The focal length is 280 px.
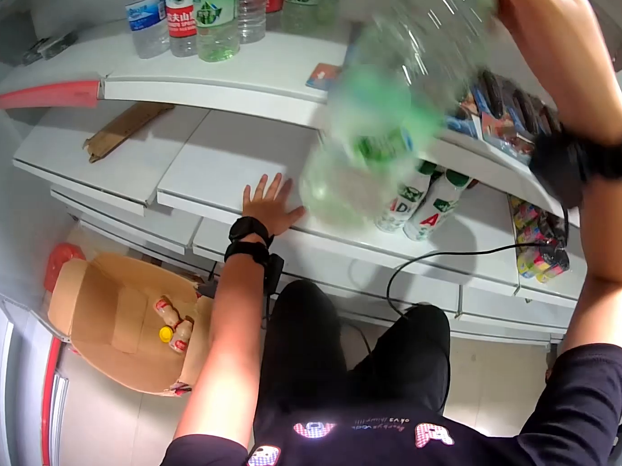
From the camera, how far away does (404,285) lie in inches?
31.21

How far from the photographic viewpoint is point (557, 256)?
46.7 centimetres

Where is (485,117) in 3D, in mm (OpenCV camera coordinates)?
(241, -163, 306)

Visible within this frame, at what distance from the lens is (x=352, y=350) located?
5.569 ft

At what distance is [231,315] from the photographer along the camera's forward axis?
0.327 metres

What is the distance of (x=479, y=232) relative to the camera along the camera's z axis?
1.893ft

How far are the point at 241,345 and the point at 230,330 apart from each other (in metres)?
0.021

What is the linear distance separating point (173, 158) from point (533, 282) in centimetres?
96.2

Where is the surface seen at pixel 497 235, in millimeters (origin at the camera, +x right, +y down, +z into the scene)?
(465, 8, 581)

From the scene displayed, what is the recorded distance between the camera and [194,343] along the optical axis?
18.79 inches

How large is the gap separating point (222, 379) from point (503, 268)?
2.040 feet

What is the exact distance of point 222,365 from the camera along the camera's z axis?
0.926 feet

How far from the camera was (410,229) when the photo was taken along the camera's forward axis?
1.784 feet

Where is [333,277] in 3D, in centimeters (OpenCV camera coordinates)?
(6.5, 13.3, 81.3)

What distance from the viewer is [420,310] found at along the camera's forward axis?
2.553 ft
